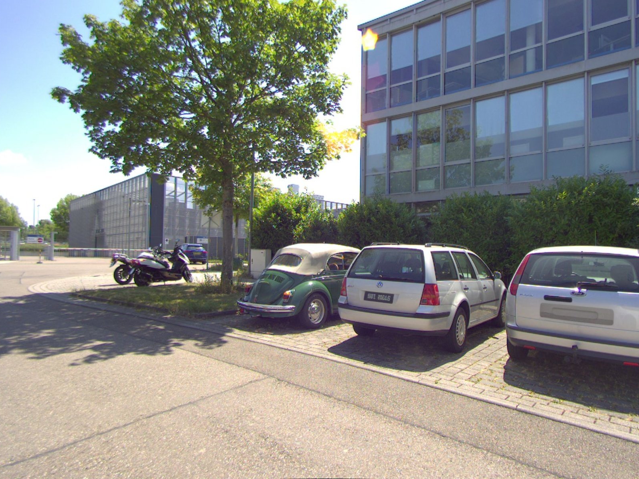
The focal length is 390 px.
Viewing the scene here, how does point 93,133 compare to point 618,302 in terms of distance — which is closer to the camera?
point 618,302

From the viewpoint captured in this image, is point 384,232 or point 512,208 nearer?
point 512,208

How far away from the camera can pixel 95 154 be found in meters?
10.4

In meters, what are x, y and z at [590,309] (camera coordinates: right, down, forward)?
(2.82, 0.71, 4.01)

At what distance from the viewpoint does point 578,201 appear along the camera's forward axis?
29.4ft

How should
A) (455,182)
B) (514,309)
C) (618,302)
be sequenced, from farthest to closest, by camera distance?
(455,182) → (514,309) → (618,302)

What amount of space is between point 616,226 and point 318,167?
8.10 meters

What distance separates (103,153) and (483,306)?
9838mm

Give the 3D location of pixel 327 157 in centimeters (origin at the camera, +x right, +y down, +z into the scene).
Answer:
(24, -227, 1141)

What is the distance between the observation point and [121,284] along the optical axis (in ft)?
36.2

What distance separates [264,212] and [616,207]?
10.9 m

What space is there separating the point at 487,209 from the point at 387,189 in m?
6.36

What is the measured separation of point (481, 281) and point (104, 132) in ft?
29.8

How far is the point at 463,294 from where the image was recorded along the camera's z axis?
227 inches

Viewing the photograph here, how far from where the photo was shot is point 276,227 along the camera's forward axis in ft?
48.7

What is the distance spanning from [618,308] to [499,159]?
37.3 ft

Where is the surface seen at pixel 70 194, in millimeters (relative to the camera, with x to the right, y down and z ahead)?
(-47629, -8334, 76880)

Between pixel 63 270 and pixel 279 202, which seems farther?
pixel 63 270

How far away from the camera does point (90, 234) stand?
57318 mm

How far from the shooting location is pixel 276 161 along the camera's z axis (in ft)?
34.2

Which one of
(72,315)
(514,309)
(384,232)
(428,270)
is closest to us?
(514,309)

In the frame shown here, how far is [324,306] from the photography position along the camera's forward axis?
7172mm

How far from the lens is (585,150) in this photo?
12.6 metres
